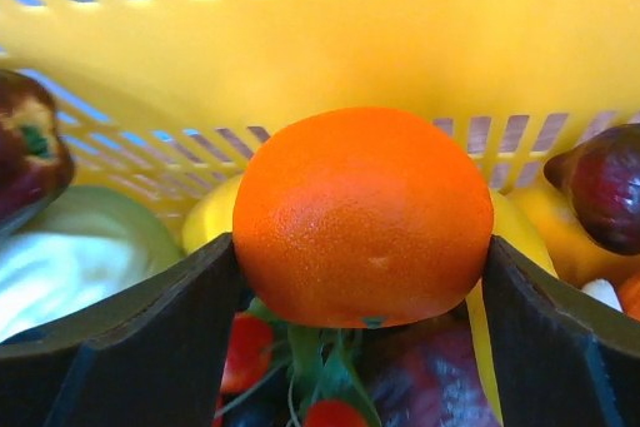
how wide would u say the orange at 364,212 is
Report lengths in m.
0.071 meters.

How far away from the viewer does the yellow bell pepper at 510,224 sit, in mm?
176 millimeters.

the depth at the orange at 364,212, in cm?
11.8 centimeters.

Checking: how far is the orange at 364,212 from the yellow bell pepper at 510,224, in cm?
7.7 centimeters.

